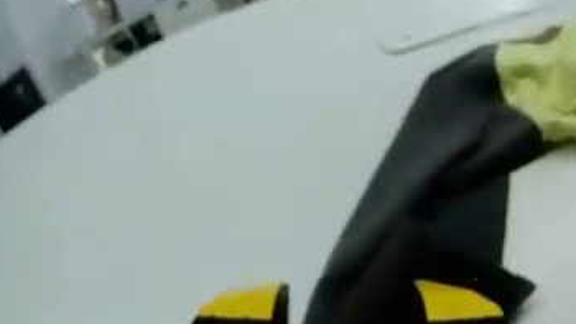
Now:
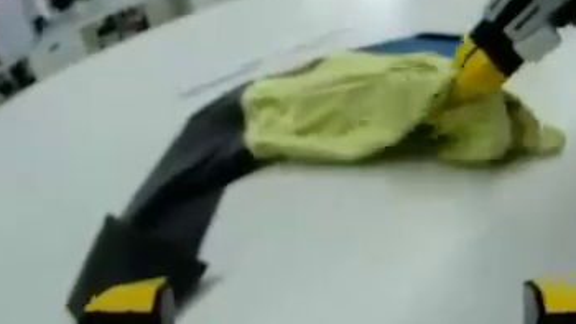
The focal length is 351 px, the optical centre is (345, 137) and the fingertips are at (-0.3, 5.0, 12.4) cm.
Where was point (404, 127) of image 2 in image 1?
out of view
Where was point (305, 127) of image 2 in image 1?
out of view
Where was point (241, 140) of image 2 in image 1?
[523, 117]
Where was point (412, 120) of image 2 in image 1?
out of view
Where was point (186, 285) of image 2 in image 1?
[512, 307]
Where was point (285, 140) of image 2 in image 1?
[574, 121]
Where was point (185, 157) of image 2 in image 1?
[444, 133]
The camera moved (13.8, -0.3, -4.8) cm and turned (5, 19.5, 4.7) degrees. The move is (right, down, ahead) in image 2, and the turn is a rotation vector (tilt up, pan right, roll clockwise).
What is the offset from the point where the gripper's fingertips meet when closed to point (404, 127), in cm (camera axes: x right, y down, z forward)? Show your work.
Match in image 1: out of view, so can't triangulate
Depth ≈ 29.2 cm
Right of the camera = (x - centre x) * depth / focal length = (404 - 345) * 29.2 / 351 = 4.9 cm
Down from the camera = (y - centre y) * depth / focal length = (127 - 137) * 29.2 / 351 = -0.8 cm
From the fingertips = (right, down, depth) - fingertips = (4.9, -0.8, 29.2) - (-0.3, 5.0, 12.4) = (5.2, -5.8, 16.8) cm
Between the fingers? no
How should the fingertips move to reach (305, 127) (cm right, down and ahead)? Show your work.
Match in image 1: out of view, so can't triangulate
Depth ≈ 32.6 cm
Right of the camera = (x - centre x) * depth / focal length = (305 - 345) * 32.6 / 351 = -3.7 cm
Down from the camera = (y - centre y) * depth / focal length = (127 - 137) * 32.6 / 351 = -0.9 cm
From the fingertips = (right, down, depth) - fingertips = (-3.7, -0.9, 32.6) - (-0.3, 5.0, 12.4) = (-3.4, -5.9, 20.2) cm
Between the fingers? no
